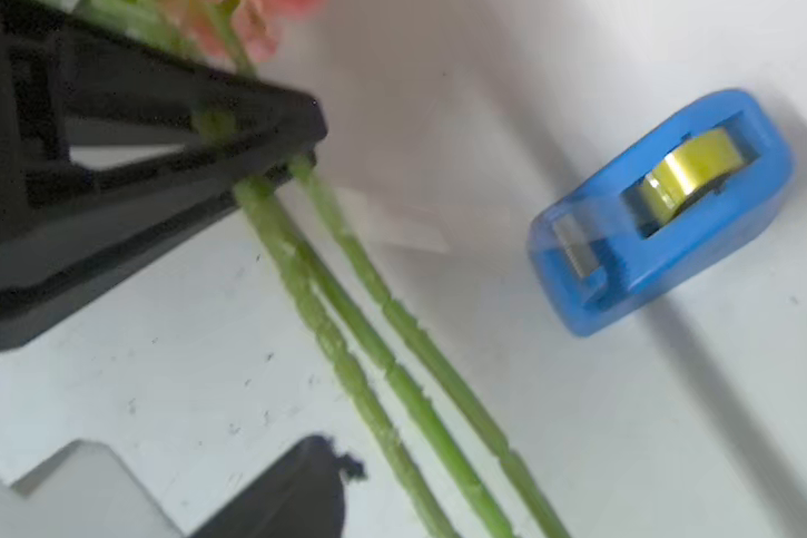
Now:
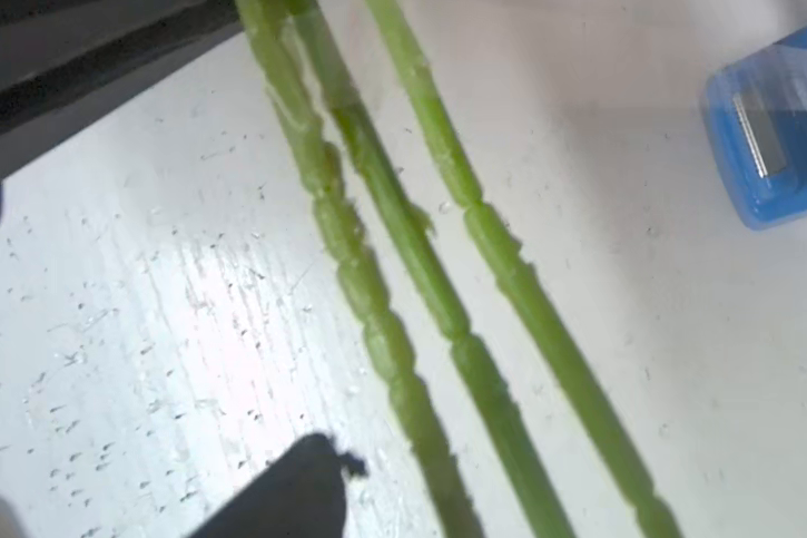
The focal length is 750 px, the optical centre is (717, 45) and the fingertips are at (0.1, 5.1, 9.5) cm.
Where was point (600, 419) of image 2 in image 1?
[504, 452]
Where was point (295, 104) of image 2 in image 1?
[278, 244]
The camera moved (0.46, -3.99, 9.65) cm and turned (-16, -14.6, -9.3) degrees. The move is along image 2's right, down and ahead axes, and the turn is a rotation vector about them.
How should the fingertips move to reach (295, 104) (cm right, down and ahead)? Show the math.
Match in image 1: (278, 244)
Lens distortion: small
Corrected for the turn = (278, 244) rotated by (16, 14.6, 9.3) degrees = (505, -29)
Disparity in x = 505 - 295 = 210 px
Pixels from centre = 505 - 717 = -212 px
Depth = (focal length * move right - pixels from centre * move ahead) / disparity = (750 * 0.46 - (-212) * 9.65) / 210 = (345 - (-2045.8)) / 210 = 2390.8 / 210 = 11.4 cm
Right of the camera = (x - centre x) * depth / focal length = (295 - 717) * 11.4 / 750 = -6.4 cm
Down from the camera = (y - centre y) * depth / focal length = (104 - 45) * 11.4 / 750 = 0.9 cm
From the fingertips = (right, down, depth) - fingertips = (-6.4, 0.9, 11.4) - (0.1, 5.1, 9.5) = (-6.5, -4.2, 1.9) cm
Between the fingers? no
